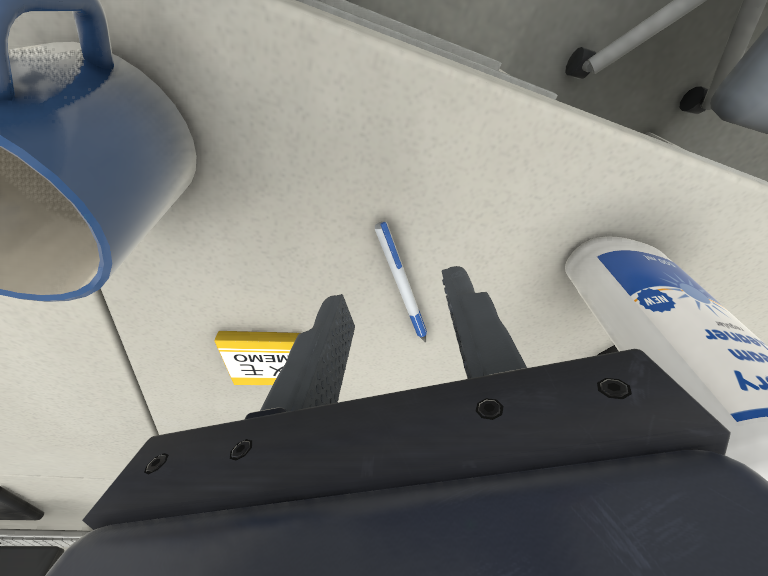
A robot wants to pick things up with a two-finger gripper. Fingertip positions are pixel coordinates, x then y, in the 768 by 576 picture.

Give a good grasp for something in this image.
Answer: [[387, 293], [424, 283]]

